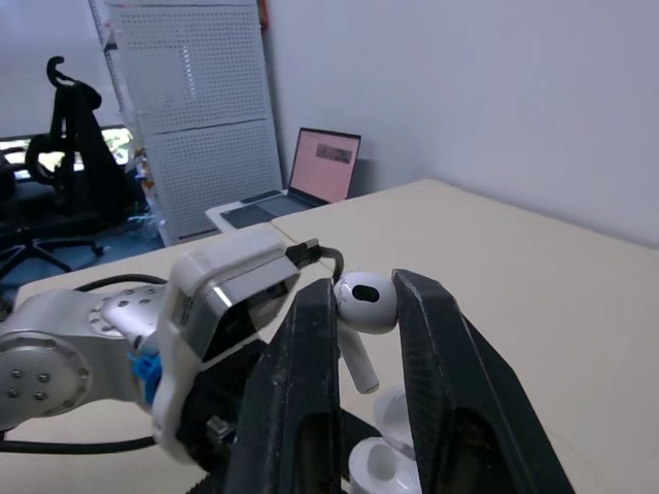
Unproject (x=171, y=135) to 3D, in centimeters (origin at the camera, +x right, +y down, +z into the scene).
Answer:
(-50.9, -36.4, 127.8)

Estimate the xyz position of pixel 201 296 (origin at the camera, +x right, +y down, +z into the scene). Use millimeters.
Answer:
(-43, 16, 134)

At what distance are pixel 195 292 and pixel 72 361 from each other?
12.0 centimetres

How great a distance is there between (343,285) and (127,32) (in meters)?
1.328

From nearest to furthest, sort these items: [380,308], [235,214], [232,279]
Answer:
[380,308], [232,279], [235,214]

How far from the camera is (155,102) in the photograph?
122.1cm

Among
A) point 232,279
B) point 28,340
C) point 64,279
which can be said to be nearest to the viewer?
point 232,279

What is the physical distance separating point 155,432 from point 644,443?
34.0cm

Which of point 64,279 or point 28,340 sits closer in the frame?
point 28,340

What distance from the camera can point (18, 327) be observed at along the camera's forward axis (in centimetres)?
20.1

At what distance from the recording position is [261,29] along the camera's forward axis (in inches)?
52.06

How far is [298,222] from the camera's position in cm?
72.4

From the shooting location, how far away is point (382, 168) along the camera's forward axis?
1048 mm

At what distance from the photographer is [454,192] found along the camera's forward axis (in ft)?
2.680

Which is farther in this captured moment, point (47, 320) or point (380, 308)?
point (47, 320)

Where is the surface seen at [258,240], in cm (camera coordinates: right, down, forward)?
(-2.6, -0.3, 14.9)

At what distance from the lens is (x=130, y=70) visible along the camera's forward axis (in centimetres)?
115.7

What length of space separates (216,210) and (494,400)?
121.3 centimetres

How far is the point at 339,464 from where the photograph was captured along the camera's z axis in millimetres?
62

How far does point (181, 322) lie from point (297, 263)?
0.050 metres

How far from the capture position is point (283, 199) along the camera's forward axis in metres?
1.265

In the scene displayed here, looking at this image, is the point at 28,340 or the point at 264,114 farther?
the point at 264,114

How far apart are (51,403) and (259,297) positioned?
15.0cm
